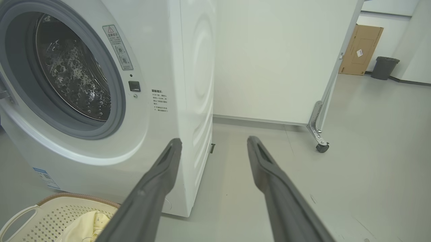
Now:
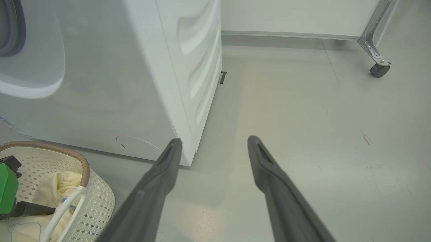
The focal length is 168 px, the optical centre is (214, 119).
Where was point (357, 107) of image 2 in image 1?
[306, 175]
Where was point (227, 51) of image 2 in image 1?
[217, 129]
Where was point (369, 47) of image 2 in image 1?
[314, 131]
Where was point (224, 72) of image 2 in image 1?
[213, 144]
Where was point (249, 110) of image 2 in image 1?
[231, 175]
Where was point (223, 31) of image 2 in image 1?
[214, 114]
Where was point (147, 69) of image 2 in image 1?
[182, 159]
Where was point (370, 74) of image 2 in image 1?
[316, 150]
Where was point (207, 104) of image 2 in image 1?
[202, 170]
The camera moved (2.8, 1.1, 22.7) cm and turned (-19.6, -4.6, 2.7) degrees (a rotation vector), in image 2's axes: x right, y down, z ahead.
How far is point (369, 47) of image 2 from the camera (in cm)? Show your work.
Same point in image 1: (314, 131)
Lens distortion: too large to triangulate
Depth by eye ≈ 62.9 cm
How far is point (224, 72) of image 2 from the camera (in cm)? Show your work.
Same point in image 1: (213, 144)
Lens distortion: small
Corrected for the turn = (213, 144) rotated by (19.6, 4.6, -2.7) degrees = (227, 86)
Disparity in y = 86 - 72 = 14 px
Pixels from centre = 86 - 119 = -33 px
Depth = (focal length · move down - pixels from centre · move ahead) / disparity = (168 · 1.1 - (-33) · 22.7) / 14 = (184.8 - (-749.1)) / 14 = 933.9 / 14 = 66.7 cm
